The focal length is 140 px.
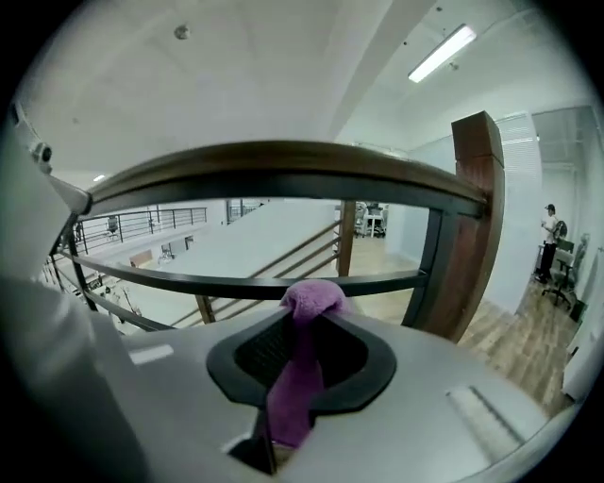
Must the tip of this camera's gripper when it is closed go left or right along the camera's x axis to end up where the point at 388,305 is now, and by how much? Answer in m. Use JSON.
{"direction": "right", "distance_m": 0.864}

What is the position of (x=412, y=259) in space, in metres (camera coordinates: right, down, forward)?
(2.249, 0.450, 2.535)

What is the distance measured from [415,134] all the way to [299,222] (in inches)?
124.45

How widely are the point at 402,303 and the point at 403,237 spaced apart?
2.136 meters

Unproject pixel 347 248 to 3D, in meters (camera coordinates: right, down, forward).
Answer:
(0.512, 0.122, 1.667)

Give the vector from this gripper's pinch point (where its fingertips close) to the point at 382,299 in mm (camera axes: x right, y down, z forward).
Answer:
(853, 617, 1264)

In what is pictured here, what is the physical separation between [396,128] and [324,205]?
8.793ft

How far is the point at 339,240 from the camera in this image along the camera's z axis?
66.75 inches

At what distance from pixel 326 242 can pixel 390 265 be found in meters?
1.427

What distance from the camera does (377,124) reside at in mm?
2292

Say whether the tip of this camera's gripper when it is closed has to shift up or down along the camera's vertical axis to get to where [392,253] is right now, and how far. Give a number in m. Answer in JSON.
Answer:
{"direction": "down", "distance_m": 0.289}

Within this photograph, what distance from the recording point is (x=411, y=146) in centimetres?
235.0

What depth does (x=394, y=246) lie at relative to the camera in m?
2.935

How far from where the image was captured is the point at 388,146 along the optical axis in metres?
2.447

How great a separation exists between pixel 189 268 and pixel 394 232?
3.963 metres

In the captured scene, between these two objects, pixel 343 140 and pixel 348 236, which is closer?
pixel 348 236

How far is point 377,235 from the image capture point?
4945 mm

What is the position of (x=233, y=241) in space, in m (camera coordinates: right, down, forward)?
(-0.925, 0.033, 1.708)

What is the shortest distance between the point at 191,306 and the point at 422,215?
14.749ft

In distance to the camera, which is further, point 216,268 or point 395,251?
point 395,251

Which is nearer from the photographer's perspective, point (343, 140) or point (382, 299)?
point (382, 299)

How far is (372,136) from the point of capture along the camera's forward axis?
2389 mm

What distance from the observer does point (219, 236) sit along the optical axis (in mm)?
1695

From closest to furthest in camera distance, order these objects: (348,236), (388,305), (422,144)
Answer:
(388,305)
(348,236)
(422,144)

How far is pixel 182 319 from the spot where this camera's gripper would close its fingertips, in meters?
3.087

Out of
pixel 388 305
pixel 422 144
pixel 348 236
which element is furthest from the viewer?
pixel 422 144

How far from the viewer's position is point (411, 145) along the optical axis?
2.321 meters
